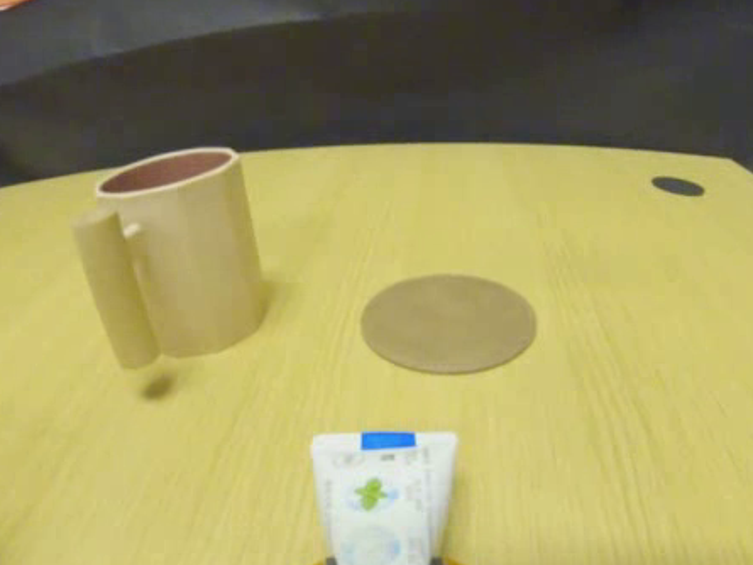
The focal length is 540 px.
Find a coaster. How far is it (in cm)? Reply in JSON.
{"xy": [449, 323], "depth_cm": 27.4}
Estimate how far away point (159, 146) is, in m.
0.61
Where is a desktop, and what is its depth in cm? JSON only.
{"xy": [750, 442], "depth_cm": 19.1}
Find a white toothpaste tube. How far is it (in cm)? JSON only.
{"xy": [383, 520], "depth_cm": 14.5}
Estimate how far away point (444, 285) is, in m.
0.30
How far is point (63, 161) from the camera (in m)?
0.64
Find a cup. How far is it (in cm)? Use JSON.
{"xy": [178, 256], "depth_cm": 23.1}
